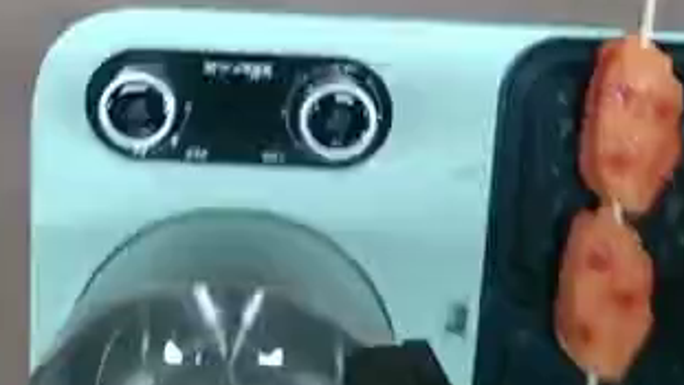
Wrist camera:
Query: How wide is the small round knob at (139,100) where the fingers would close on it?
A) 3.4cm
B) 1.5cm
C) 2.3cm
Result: A)
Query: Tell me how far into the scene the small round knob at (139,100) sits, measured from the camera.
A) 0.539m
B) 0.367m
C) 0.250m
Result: B)
